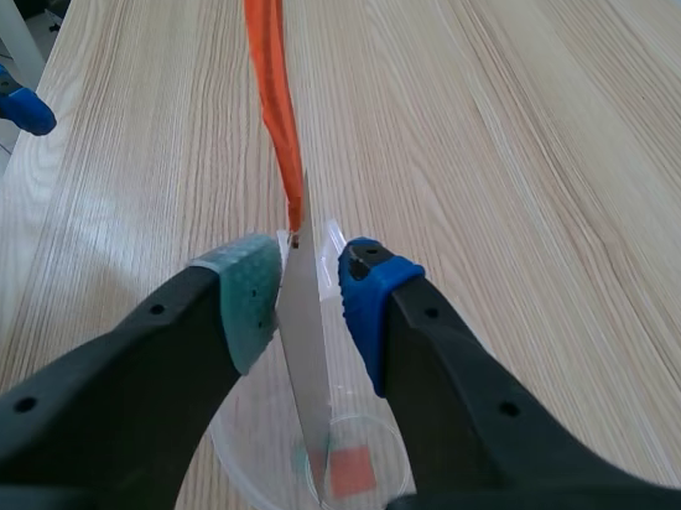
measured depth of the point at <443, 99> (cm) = 37.8
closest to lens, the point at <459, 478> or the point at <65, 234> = point at <459, 478>
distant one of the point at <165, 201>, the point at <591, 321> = point at <165, 201>
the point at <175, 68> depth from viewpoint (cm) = 40.5
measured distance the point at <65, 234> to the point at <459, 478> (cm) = 30.9
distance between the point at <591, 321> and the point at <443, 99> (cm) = 20.4
